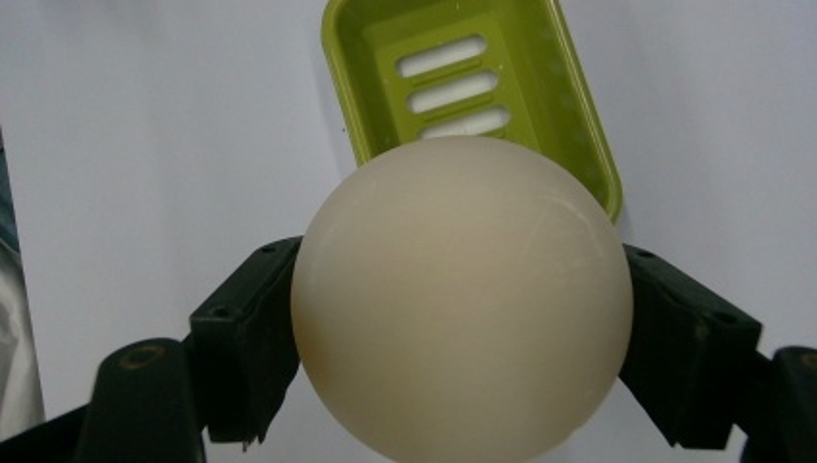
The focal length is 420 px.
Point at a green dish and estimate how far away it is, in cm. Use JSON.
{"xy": [449, 66], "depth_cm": 18.9}
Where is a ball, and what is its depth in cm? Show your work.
Pixel: (463, 290)
Edges: (293, 299), (631, 299)
Apparent size = 631 - 293 = 338 px
Physical size ~ 6.2 cm
Depth = focal length * physical size / apparent size = 420 * 6.2 / 338 = 7.7 cm
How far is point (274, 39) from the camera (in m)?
0.209
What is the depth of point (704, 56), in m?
0.190
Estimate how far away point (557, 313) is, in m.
0.072
